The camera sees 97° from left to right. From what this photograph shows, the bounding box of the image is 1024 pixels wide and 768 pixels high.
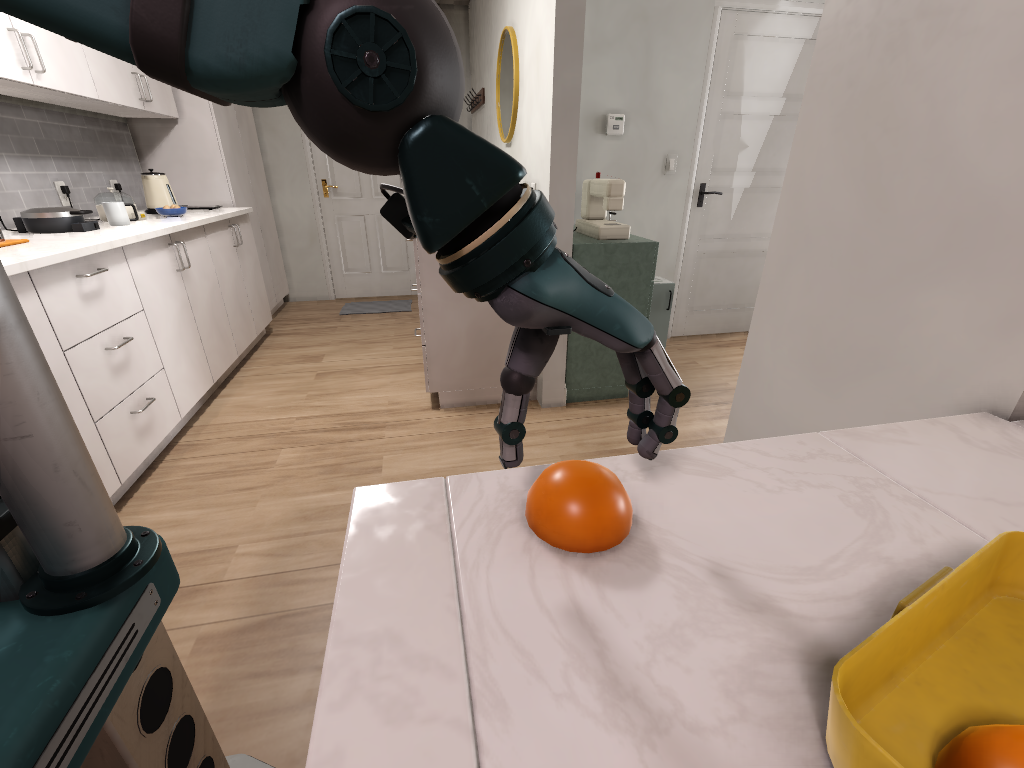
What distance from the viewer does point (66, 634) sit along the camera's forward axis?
329 mm

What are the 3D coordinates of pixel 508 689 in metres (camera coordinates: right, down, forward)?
(-0.002, 0.153, 0.228)

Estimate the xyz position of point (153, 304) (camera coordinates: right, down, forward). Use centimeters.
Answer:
(-154.8, -34.3, 197.4)

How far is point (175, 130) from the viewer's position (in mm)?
2968

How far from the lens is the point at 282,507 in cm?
172.1

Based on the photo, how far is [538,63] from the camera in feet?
6.54

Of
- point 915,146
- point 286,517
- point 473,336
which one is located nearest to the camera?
point 915,146

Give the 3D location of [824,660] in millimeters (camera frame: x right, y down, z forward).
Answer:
(166, 147, 242)

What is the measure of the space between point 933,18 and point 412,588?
31.30 inches

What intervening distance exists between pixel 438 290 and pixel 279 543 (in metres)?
1.25

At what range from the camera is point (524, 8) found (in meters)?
2.14

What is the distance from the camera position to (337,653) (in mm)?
245

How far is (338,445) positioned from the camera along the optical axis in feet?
6.92

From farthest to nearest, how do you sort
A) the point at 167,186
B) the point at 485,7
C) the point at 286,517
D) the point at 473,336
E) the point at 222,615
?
the point at 485,7 > the point at 167,186 > the point at 473,336 > the point at 286,517 > the point at 222,615

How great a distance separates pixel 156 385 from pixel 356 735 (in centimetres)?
226.2

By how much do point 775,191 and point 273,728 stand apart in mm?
3844

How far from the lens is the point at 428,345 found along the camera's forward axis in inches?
89.68

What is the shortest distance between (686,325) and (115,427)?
3.36 m

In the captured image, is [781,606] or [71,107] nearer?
[781,606]

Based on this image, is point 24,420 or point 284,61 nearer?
point 284,61

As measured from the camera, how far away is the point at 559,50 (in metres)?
1.78

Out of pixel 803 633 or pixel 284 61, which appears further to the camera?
pixel 803 633

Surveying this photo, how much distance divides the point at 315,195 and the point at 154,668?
4.33m
